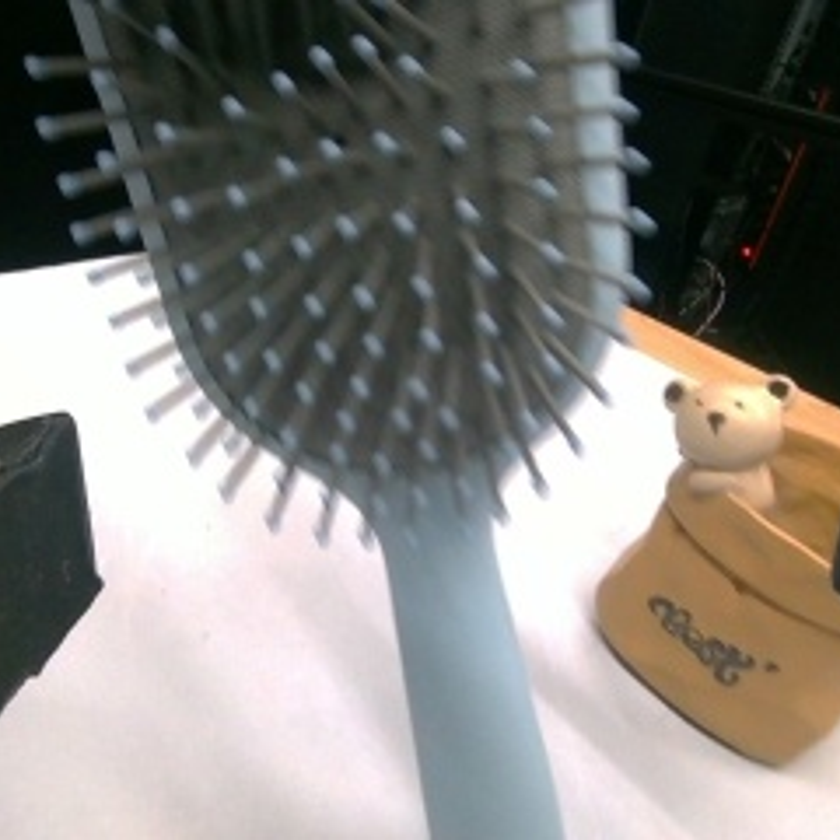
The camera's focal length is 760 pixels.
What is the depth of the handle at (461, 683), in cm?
13.9
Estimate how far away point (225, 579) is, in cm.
25.9
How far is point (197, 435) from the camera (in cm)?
32.5
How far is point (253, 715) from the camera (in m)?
0.218
